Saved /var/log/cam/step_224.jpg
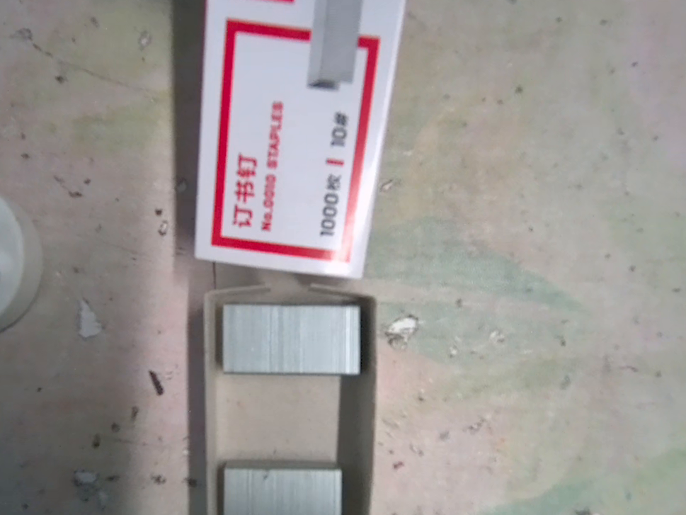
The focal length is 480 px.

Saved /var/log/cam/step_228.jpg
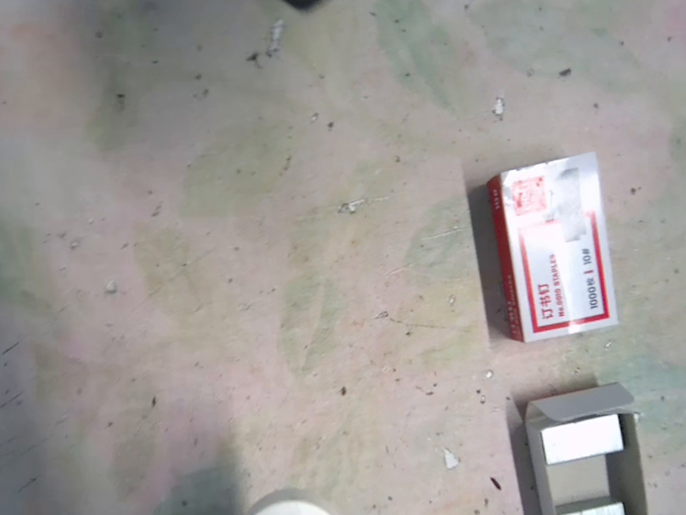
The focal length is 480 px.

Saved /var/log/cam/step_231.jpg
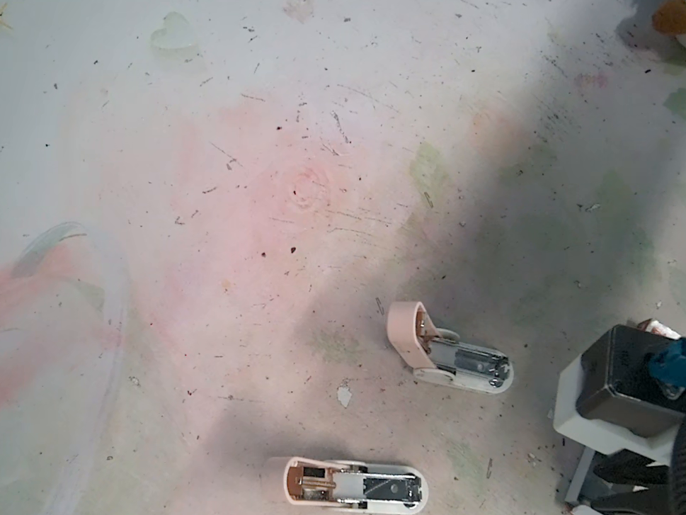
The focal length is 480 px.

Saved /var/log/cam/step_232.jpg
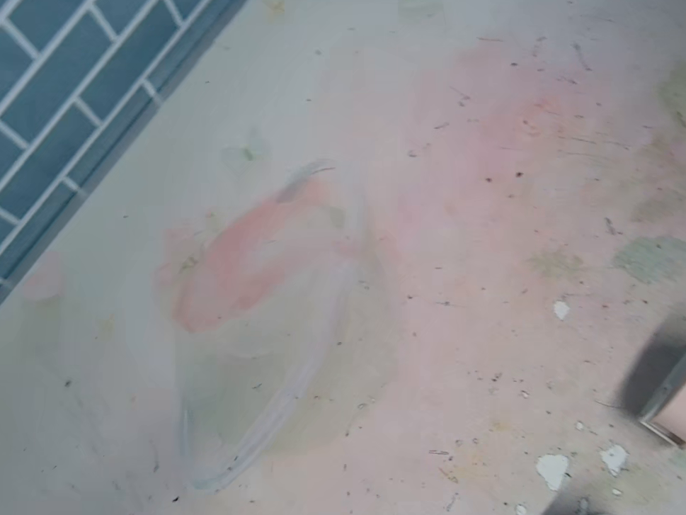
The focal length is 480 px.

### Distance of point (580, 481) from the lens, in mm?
299 millimetres.

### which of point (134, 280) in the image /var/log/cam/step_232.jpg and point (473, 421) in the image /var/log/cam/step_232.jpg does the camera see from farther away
Point (134, 280) in the image /var/log/cam/step_232.jpg.

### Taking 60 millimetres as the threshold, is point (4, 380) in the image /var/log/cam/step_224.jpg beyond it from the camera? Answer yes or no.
Yes.

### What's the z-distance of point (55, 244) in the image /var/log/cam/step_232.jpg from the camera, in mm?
463 millimetres.

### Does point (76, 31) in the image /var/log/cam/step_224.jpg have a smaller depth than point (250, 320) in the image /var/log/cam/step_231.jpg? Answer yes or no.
Yes.

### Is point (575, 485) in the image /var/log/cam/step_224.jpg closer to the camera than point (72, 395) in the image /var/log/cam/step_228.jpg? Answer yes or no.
Yes.

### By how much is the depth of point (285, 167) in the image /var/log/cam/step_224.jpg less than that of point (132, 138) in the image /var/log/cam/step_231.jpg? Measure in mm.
269 millimetres.

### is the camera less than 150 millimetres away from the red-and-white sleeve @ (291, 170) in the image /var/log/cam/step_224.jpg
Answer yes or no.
Yes.

